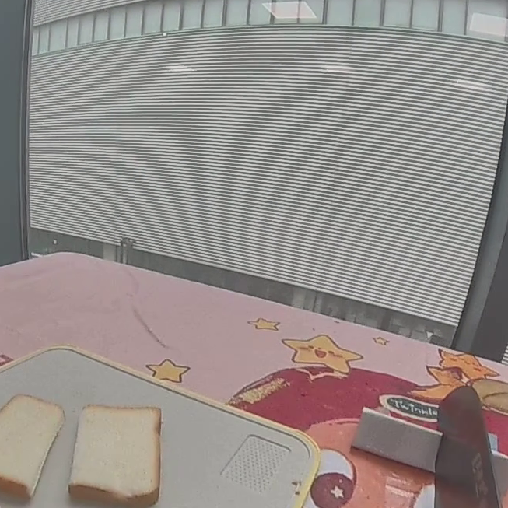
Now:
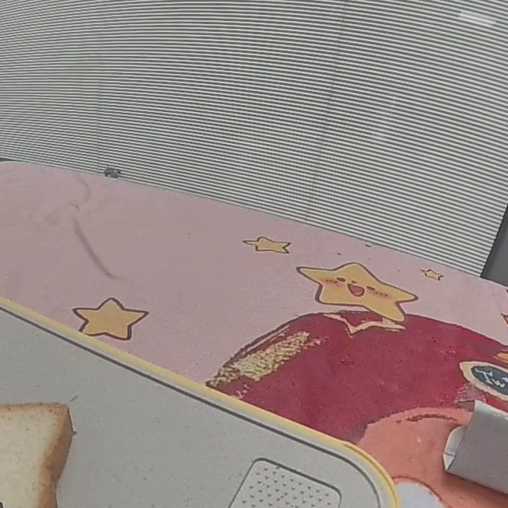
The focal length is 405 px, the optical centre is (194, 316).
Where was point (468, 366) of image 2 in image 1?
[385, 397]
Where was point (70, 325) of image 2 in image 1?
[147, 373]
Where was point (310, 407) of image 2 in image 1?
[280, 415]
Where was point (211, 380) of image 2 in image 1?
[228, 402]
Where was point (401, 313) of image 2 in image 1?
[347, 367]
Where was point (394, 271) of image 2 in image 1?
[351, 339]
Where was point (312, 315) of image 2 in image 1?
[288, 369]
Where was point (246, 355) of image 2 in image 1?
[247, 390]
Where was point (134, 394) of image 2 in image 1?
[188, 407]
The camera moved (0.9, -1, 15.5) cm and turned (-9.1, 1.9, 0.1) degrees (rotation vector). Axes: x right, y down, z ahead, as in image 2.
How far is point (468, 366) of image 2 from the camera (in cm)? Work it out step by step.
Match in image 1: (385, 397)
Lens distortion: too large to triangulate
Depth: about 19.8 cm
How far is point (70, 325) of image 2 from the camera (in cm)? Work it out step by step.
Match in image 1: (147, 373)
Lens distortion: small
Corrected for the turn = (147, 373) rotated by (9.1, -1.9, -0.1) degrees = (134, 308)
Disparity in x = 134 - 70 = 64 px
Pixels from centre = 134 - 194 = -60 px
Depth = (focal length * move right - pixels from centre * move ahead) / disparity = (405 * 0.9 - (-60) * 15.5) / 64 = (364.5 - (-930)) / 64 = 1294.5 / 64 = 20.2 cm
